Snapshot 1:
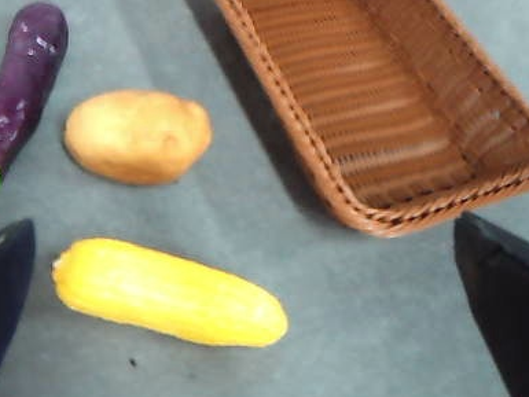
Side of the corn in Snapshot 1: left.
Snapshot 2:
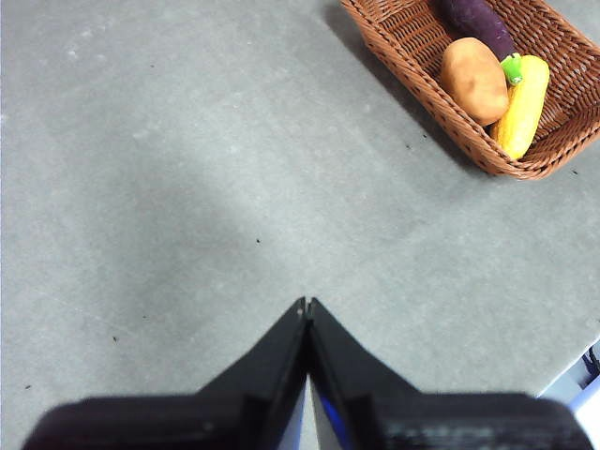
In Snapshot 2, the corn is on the right.
